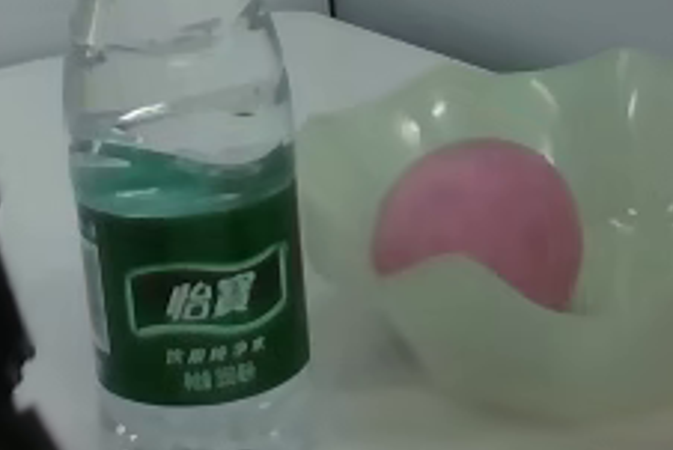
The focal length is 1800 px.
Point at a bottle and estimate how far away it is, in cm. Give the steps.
Position in the image: (180, 108)
Edges: (72, 154), (292, 139)
Size in the image = √((292 - 72)² + (154 - 139)²) = 221 px
Actual size ≈ 5.7 cm
Distance from the camera = focal length × actual size / size in the image = 1800 × 5.7 / 221 = 46.4 cm
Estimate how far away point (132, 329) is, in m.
0.471
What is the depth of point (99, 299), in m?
0.478
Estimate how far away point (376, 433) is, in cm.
51.6
